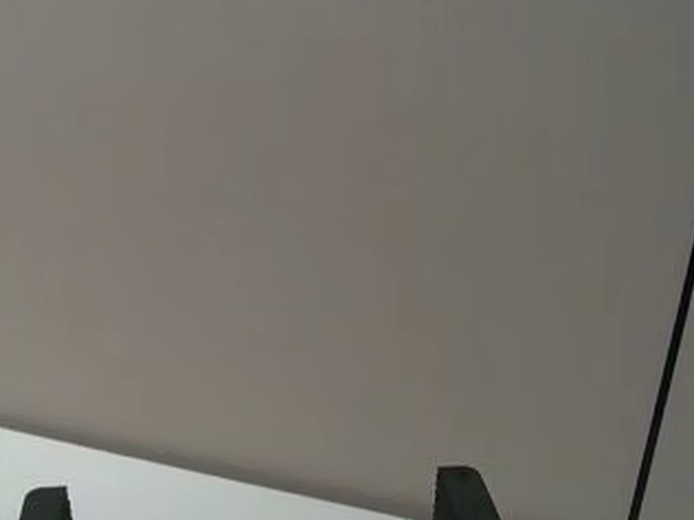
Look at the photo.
what depth is point [642, 380] at Answer: ~17.6 inches
how far is point [319, 71] from point [686, 455] in real life Answer: ~10.5 inches
Which one is deeper in the image, point [319, 71] or point [86, 240]? Answer: point [86, 240]
